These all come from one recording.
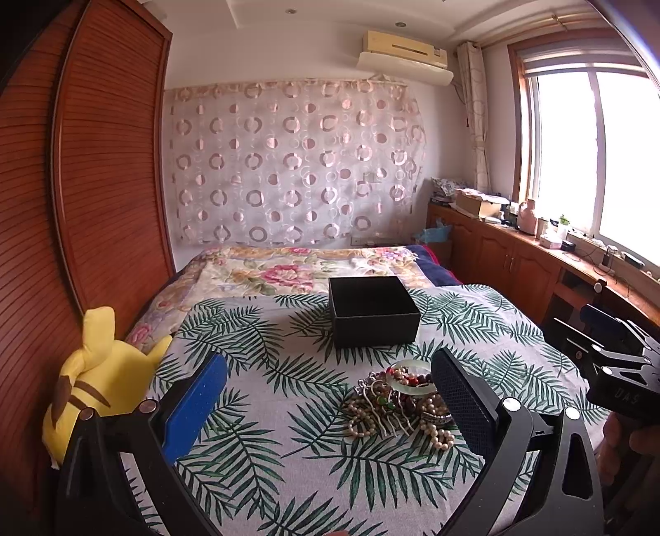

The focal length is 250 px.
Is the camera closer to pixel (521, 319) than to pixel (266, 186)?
yes

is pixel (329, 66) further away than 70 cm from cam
yes

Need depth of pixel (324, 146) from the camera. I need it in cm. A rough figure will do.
approximately 192 cm

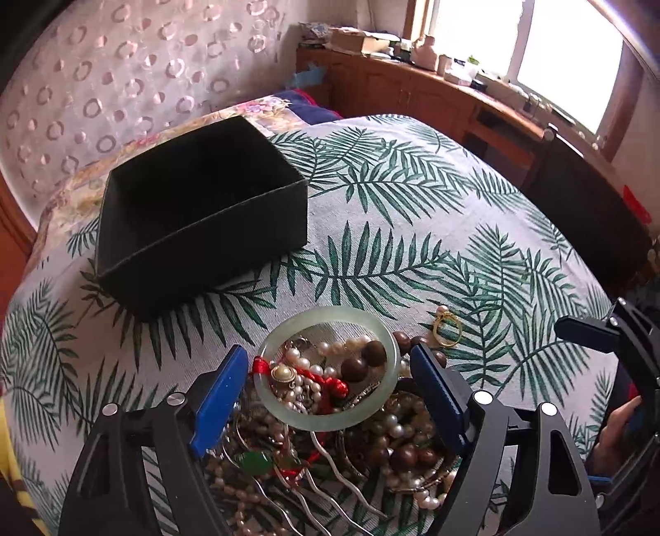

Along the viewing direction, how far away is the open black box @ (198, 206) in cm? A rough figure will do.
approximately 19 cm

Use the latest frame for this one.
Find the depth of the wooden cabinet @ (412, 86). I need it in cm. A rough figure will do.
approximately 100 cm

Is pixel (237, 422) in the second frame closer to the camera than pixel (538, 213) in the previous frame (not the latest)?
yes

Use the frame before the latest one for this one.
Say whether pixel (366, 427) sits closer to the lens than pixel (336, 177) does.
yes

